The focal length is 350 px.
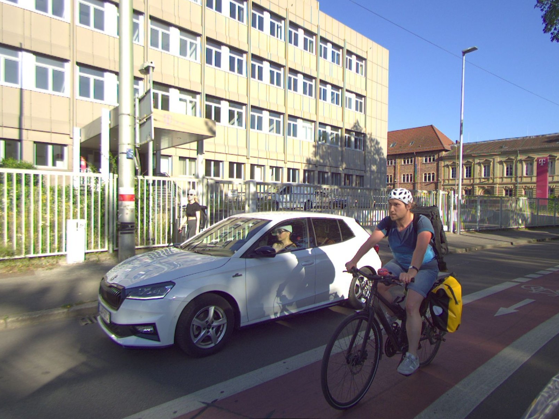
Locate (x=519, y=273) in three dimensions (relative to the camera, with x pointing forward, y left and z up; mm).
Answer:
(7635, -5333, -1369)

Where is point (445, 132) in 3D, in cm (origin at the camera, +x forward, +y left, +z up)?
(7155, -3472, 1537)

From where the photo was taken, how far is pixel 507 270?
8008 millimetres

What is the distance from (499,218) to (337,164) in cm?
2252

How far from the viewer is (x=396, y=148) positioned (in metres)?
72.0

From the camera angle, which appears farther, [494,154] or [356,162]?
[494,154]

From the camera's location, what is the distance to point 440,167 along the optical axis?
6530cm

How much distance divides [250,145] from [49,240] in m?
25.3

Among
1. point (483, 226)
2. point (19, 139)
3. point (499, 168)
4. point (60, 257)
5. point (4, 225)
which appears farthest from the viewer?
point (499, 168)

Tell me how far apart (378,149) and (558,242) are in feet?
109

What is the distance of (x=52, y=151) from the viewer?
26040 mm

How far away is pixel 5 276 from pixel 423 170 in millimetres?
70350

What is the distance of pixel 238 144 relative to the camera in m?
31.3

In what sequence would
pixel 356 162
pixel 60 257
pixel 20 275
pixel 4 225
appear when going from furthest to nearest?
1. pixel 356 162
2. pixel 4 225
3. pixel 60 257
4. pixel 20 275

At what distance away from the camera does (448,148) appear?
66.0m

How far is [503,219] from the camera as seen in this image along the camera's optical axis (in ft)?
64.6

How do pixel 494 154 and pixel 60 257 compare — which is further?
pixel 494 154

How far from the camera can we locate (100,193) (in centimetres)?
895

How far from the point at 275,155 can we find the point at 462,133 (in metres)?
19.8

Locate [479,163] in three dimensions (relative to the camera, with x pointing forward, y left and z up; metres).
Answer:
(59.97, -35.06, 7.65)

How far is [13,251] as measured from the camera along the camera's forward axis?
7.22m

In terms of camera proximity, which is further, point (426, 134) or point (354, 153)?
point (426, 134)

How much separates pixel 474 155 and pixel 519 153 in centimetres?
682
